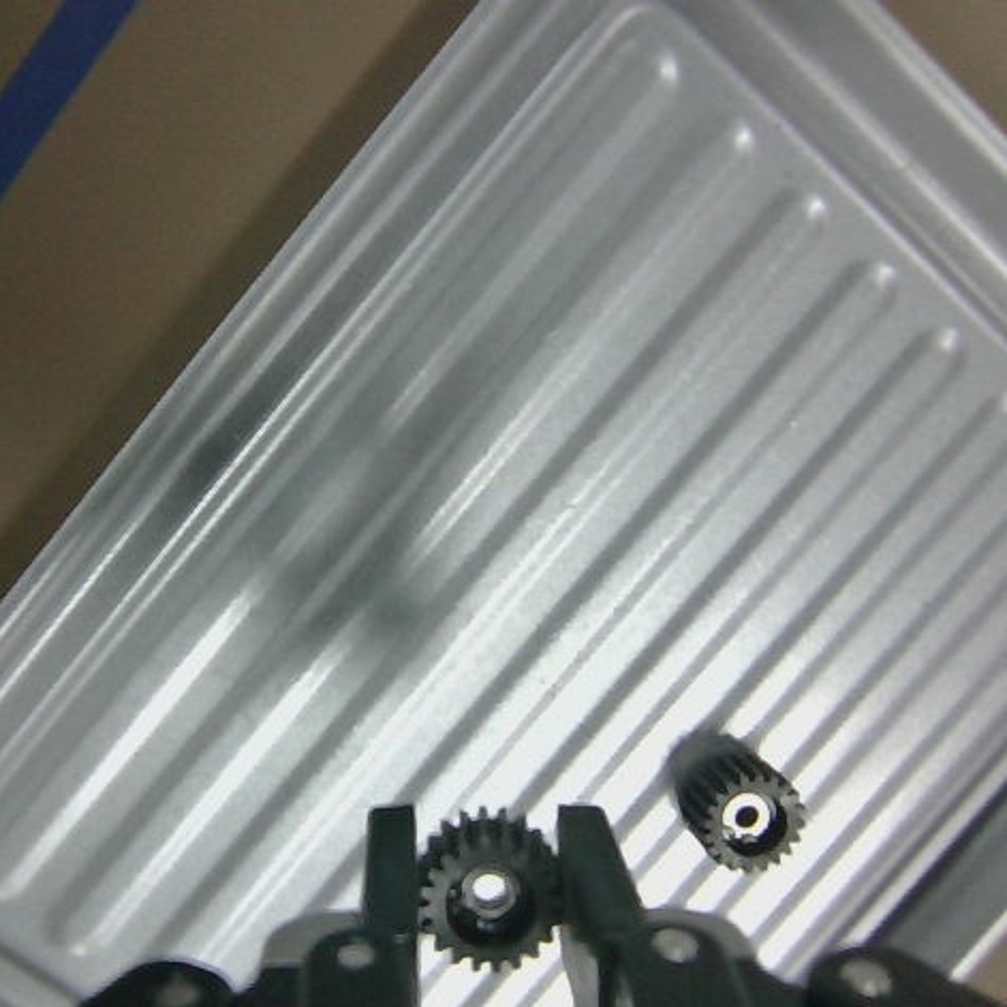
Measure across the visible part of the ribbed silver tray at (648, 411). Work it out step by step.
Actual span ~ 21.9 cm
Opposite edges: (190, 368), (879, 923)
Span in the image = sqrt((879 - 190)**2 + (923 - 368)**2) = 885 px
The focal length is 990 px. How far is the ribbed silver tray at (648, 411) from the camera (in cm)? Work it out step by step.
Depth = focal length * actual span / span in the image = 990 * 21.9 / 885 = 24.5 cm
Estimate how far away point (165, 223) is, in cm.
21.3
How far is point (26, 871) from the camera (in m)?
0.23
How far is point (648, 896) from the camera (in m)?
0.25
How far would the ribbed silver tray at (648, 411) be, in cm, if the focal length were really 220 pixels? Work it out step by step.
Depth = focal length * actual span / span in the image = 220 * 21.9 / 885 = 5.4 cm
